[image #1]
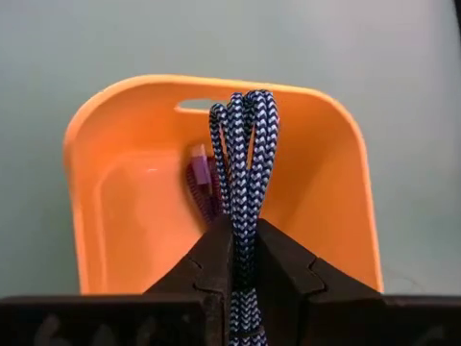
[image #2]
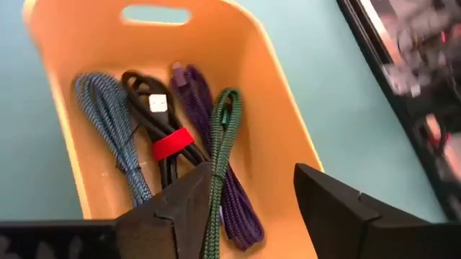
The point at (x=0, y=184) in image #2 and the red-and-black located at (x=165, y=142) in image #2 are 109 mm apart.
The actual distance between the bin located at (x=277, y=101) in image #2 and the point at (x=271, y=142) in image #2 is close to 35 mm.
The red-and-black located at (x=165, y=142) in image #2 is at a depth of 178 mm.
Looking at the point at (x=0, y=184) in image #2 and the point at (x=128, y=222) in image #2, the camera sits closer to the point at (x=128, y=222) in image #2.
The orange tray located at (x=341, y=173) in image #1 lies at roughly 177 mm from the camera.
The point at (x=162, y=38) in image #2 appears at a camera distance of 185 mm.
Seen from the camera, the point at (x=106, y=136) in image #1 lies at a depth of 147 mm.
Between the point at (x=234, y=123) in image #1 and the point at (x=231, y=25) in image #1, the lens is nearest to the point at (x=234, y=123) in image #1.
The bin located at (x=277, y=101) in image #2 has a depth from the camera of 181 mm.
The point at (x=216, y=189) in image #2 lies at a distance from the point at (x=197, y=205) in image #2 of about 107 mm.
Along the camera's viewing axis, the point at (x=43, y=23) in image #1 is 182 mm out.
